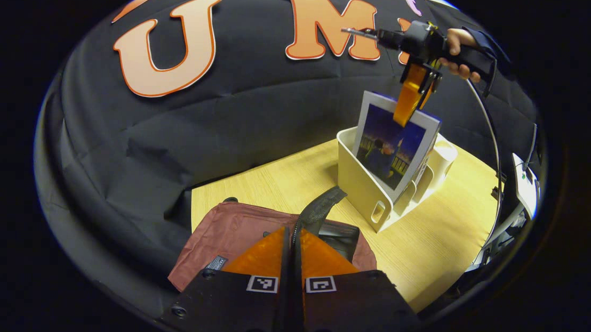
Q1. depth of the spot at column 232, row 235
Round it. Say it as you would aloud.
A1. Thirteen inches.

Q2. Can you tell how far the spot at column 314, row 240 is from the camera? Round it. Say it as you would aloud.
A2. Five inches.

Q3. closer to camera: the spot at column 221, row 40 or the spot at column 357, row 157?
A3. The spot at column 221, row 40.

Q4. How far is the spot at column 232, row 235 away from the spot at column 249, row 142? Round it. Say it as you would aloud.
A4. Thirteen inches.

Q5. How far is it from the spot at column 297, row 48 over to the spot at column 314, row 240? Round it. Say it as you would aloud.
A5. Nineteen inches.

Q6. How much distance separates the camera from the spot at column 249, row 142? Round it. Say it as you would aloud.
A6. Twenty-one inches.

